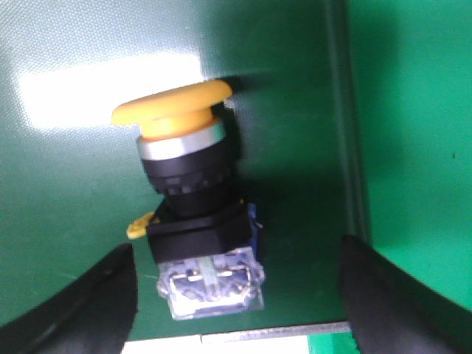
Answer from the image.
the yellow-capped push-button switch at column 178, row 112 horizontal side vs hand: left
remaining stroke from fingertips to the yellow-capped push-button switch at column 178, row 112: 1.0 cm
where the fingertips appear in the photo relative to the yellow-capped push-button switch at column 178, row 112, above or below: below
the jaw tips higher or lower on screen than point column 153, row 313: higher
